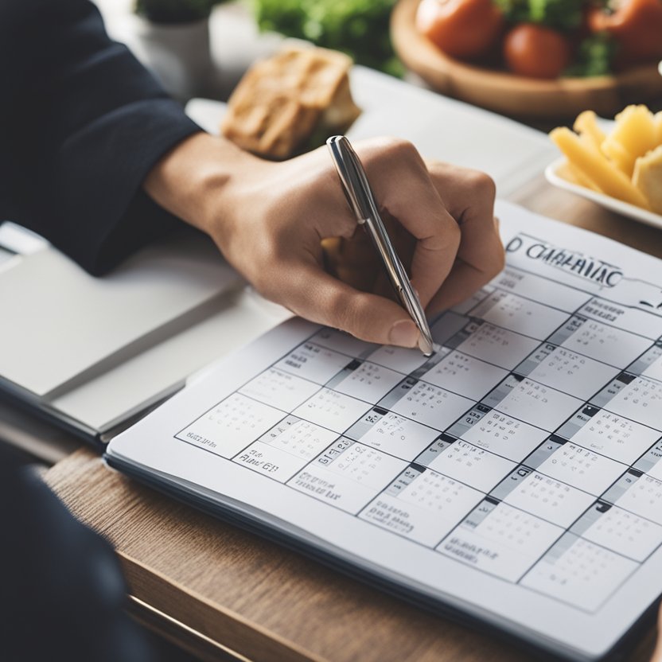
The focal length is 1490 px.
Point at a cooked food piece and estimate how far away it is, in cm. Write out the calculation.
Position in the image: (291, 103)
Edges: (224, 135), (352, 65)
Span in pixels = √((352 − 224)² + (135 − 65)²) = 146 px
True span ≈ 9.2 cm
Distance from the camera = focal length × true span ÷ span in pixels = 1490 × 9.2 ÷ 146 = 93.9 cm
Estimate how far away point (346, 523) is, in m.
0.646
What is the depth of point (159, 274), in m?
0.818
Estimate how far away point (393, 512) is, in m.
0.651
